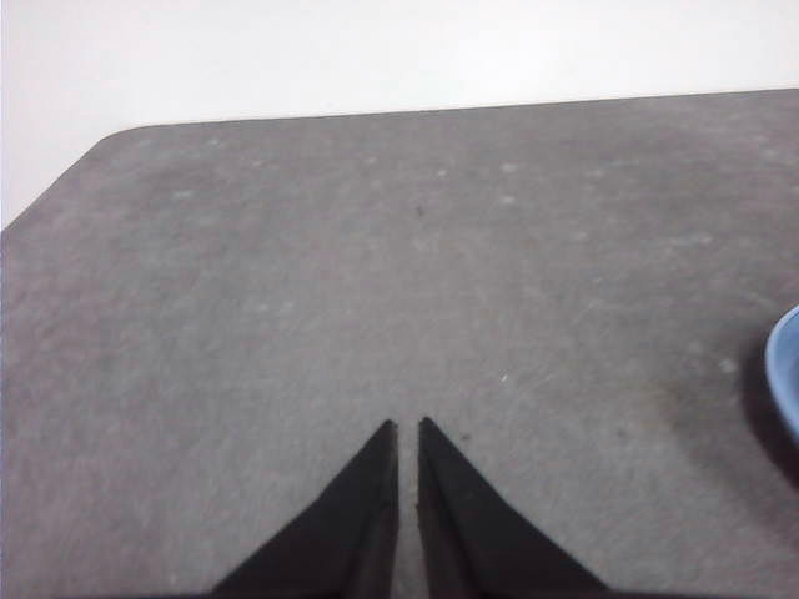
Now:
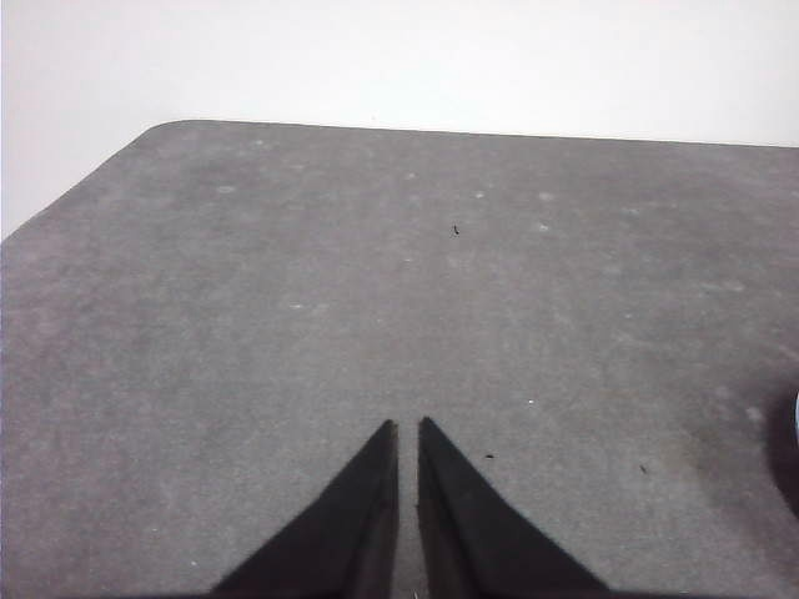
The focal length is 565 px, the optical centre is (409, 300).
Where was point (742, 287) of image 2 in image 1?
[709, 239]
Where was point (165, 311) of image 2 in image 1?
[127, 327]
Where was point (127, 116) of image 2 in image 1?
[77, 130]
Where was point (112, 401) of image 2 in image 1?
[79, 425]
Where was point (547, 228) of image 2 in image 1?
[511, 200]
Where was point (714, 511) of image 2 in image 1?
[693, 467]
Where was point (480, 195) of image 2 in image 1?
[442, 173]
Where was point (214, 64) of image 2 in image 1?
[158, 66]
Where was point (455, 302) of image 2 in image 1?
[423, 285]
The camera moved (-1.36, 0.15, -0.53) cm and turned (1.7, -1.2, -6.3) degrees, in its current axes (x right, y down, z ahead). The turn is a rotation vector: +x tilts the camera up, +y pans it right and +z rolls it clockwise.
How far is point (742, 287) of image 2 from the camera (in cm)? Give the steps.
Same point in image 1: (709, 239)
Lens distortion: small
With the camera's turn undone = (709, 239) rotated by (-1.7, 1.2, 6.3) degrees = (728, 289)
Disparity in x = 728 - 742 = -14 px
Pixels from centre = 728 - 409 = 319 px
Depth = (focal length * move right - pixels from centre * move ahead) / disparity = (565 * (-1.36) - 319 * (-0.53)) / (-14) = (-768.4 - (-169.07)) / (-14) = -599.33 / (-14) = 42.8 cm
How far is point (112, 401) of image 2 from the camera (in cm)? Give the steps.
Same point in image 1: (79, 425)
Lens distortion: small
With the camera's turn undone = (79, 425) rotated by (-1.7, 1.2, 6.3) degrees = (80, 405)
Disparity in x = 80 - 112 = -32 px
Pixels from centre = 80 - 409 = -329 px
Depth = (focal length * move right - pixels from centre * move ahead) / disparity = (565 * (-1.36) - (-329) * (-0.53)) / (-32) = (-768.4 - 174.37) / (-32) = -942.77 / (-32) = 29.5 cm
